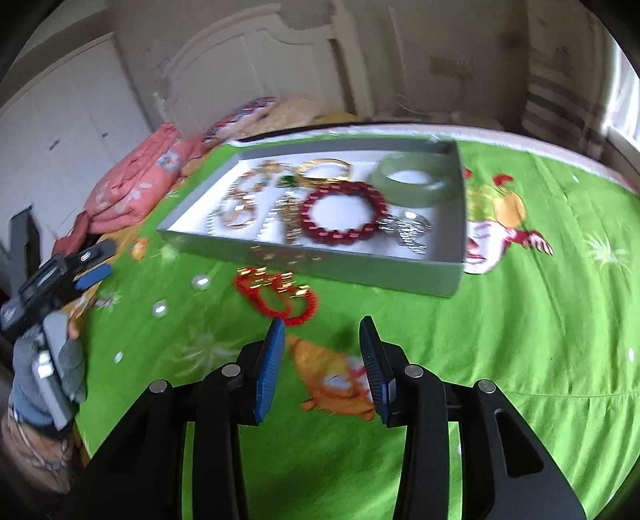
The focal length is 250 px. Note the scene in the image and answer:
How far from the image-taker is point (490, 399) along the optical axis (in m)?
0.056

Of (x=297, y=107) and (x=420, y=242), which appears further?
(x=297, y=107)

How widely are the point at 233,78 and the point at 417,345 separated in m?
1.429

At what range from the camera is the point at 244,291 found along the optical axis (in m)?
0.175

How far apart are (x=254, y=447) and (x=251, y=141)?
0.518 metres

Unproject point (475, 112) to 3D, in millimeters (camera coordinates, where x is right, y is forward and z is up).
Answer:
(604, 696, 602)

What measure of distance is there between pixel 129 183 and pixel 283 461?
1.133 m

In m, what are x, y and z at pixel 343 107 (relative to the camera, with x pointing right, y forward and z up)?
(0.093, 0.922, 0.693)

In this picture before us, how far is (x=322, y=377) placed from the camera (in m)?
0.123

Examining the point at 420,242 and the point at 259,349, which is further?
the point at 420,242

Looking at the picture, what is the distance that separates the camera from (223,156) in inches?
16.56

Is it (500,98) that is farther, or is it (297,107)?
(297,107)

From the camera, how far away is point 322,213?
0.214 metres

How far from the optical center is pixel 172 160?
3.086ft

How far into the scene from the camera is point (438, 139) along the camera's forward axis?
208 mm

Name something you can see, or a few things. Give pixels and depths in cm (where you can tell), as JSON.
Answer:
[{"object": "grey tray", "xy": [312, 262], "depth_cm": 15.6}, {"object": "red-and-gold bracelet", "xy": [277, 294]}, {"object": "green cloth", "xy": [500, 340], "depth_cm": 10.5}]

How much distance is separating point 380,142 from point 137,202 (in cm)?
100.5

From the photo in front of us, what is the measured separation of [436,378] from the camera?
70mm
